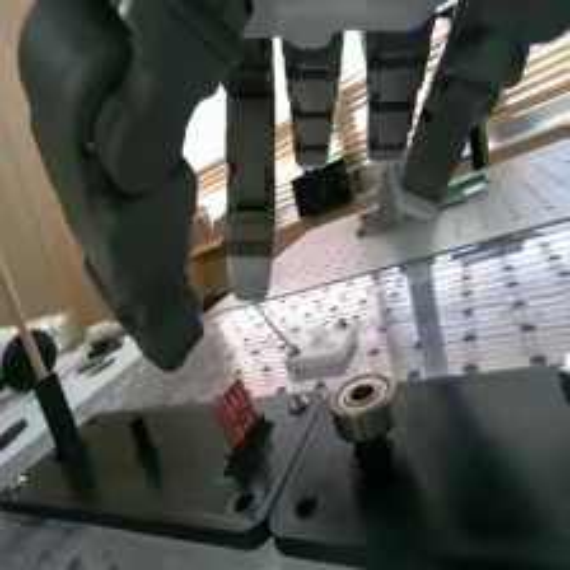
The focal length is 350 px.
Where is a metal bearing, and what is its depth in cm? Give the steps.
Location: (360, 405)
Endpoints: (332, 408), (390, 408)
Apparent size = 390 − 332 = 58 px
Actual size ≈ 2.0 cm
Distance from the camera = focal length × actual size ÷ apparent size = 350 × 2.0 ÷ 58 = 12.1 cm
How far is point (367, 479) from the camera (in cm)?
11.5
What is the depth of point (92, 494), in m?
0.172
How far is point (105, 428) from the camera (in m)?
0.235
